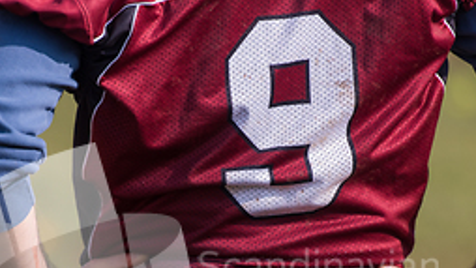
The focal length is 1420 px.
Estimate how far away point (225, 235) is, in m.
1.456
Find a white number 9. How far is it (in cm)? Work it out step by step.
Location: (295, 115)
Opposite edges: (285, 214), (298, 15)
Size in the image = √((298 − 285)² + (214 − 15)²) = 199 px
Real size ≈ 20.4 cm
Depth = focal length × real size ÷ size in the image = 1420 × 20.4 ÷ 199 = 145.6 cm
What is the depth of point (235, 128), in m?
1.441
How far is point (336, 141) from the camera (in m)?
1.473
